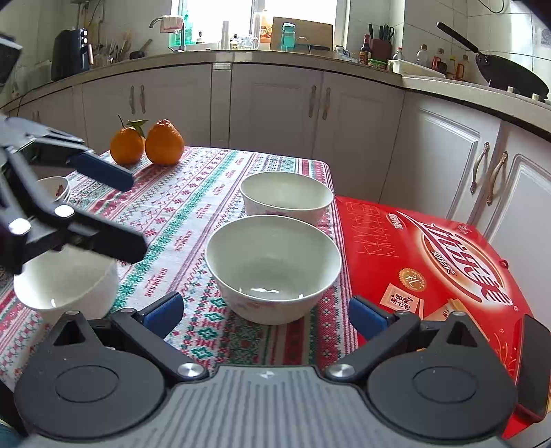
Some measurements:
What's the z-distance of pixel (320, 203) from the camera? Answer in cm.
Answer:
From the viewpoint of this photo, pixel (320, 203) is 30.3 centimetres away.
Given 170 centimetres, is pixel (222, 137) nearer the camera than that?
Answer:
Yes
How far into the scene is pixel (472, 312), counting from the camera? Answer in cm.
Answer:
The distance from the camera to pixel (472, 312) is 22.9 centimetres.
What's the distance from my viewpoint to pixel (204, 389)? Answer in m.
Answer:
From the lens, pixel (204, 389) is about 0.045 metres away.
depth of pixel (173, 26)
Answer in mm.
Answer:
From where the picture was taken, pixel (173, 26) is about 988 millimetres away.
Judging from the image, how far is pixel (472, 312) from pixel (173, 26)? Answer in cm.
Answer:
distance from pixel (472, 312) to pixel (173, 26) is roughly 165.1 centimetres
